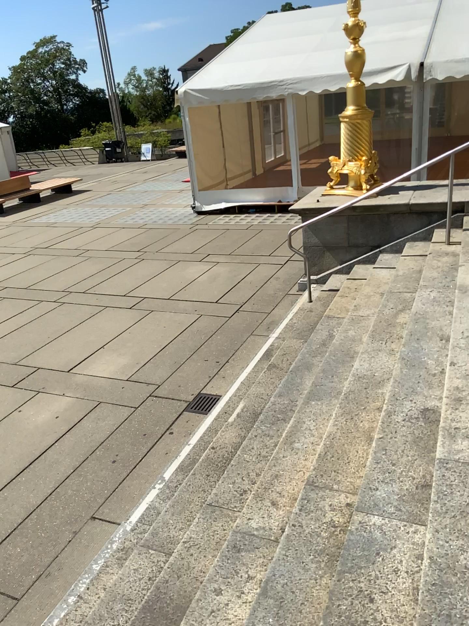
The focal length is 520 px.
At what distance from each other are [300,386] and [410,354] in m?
0.85

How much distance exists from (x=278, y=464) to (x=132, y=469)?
1.38m

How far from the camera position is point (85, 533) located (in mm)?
3305

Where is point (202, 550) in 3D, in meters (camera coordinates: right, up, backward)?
(-0.15, -1.20, -2.56)

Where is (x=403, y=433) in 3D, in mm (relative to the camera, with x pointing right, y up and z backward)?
(849, -634, -2594)

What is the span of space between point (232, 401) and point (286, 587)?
89.6 inches

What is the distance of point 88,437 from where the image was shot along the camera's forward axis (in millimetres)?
4336

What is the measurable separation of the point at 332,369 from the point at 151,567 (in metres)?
1.87

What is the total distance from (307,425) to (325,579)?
1230 millimetres

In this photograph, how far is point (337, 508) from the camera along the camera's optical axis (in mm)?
2365

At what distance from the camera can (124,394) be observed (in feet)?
16.4

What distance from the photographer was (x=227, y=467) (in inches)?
128

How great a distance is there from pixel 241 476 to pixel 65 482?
1.53 metres

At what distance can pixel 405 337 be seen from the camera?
147 inches

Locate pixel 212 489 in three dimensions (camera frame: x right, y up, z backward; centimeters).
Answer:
(-12, -108, -307)

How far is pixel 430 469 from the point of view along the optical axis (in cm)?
229

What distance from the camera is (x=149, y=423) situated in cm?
444

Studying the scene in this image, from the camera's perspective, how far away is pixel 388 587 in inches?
71.7
